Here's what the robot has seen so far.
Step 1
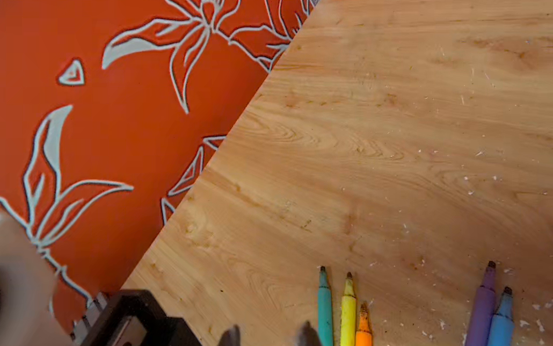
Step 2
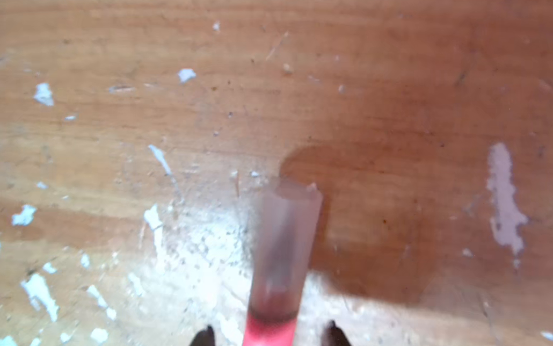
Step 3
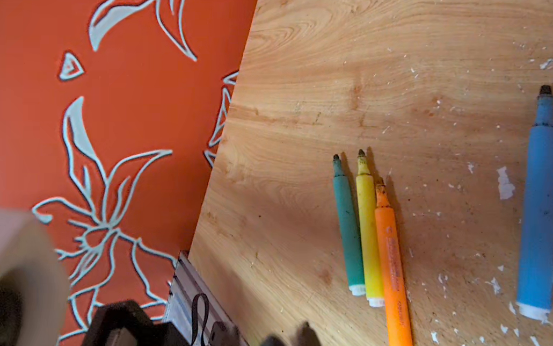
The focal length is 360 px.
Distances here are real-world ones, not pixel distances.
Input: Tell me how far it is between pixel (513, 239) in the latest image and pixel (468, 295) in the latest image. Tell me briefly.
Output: Looks like 4.4 cm.
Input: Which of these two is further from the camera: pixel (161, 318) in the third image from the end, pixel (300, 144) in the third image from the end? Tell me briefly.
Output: Farther: pixel (300, 144) in the third image from the end
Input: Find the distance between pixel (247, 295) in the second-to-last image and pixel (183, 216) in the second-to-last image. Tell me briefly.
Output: 3.2 cm
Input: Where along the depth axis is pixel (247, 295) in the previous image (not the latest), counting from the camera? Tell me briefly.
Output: 12.0 cm.
